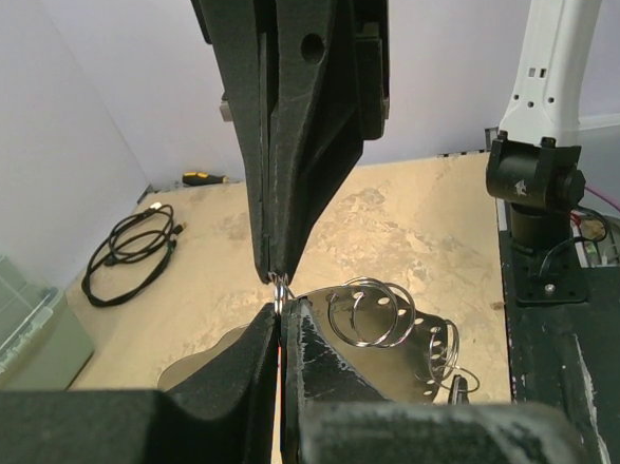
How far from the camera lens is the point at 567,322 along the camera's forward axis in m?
0.454

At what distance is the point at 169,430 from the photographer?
0.038 metres

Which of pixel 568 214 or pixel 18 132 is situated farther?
pixel 18 132

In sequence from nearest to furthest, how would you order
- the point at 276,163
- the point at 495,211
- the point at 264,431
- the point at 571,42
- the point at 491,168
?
the point at 264,431 < the point at 276,163 < the point at 571,42 < the point at 491,168 < the point at 495,211

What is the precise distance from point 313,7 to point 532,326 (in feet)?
1.424

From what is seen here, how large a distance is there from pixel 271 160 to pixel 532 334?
409mm

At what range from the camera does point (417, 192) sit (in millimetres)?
711

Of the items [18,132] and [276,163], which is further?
[18,132]

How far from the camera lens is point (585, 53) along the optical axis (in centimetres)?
41.1

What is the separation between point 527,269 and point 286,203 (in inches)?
17.51

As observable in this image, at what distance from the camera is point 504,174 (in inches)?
18.23

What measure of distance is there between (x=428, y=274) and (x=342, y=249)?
5.36 inches

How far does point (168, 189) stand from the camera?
1.062 m

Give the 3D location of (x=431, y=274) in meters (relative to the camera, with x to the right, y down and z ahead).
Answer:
(0.152, 0.054, 0.568)

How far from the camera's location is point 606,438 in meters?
0.363

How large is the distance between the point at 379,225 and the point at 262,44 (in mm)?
544

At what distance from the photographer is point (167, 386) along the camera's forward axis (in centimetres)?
55.1

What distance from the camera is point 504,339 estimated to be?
467 mm

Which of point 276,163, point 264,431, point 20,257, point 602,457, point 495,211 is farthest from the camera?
point 20,257

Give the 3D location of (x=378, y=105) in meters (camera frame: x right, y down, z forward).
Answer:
(0.028, -0.052, 0.187)

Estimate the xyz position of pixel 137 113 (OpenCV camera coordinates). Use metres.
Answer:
(-0.356, -0.245, 0.937)

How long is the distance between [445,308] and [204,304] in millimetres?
335

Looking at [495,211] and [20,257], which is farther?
[20,257]
